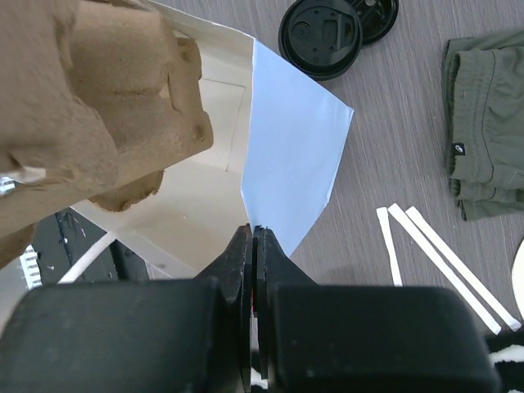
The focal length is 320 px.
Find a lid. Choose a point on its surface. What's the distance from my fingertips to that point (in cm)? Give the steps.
Where the fingertips would meet: at (257, 235), depth ≈ 14.9 cm
Lid: at (321, 30), depth ≈ 32.6 cm
Ahead = object depth - fingertip depth = 32.6 - 14.9 = 17.7 cm
Right of the fingertips ≈ 6.2 cm
Down from the fingertips ≈ -18.7 cm
Total distance = √(ahead² + right² + down²) = √(17.7² + 6.2² + (-18.7)²) = 26.5 cm
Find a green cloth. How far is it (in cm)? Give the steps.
Pixel: (483, 69)
Edge pixels: (483, 37), (483, 216)
Apparent span = 216 - 37 = 179 px
Actual span ≈ 23.6 cm
Distance = focal length × actual span / apparent span = 320 × 23.6 / 179 = 42.2 cm
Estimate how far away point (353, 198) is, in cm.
44.4
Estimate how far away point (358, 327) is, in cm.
3.2
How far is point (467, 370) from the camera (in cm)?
2.9
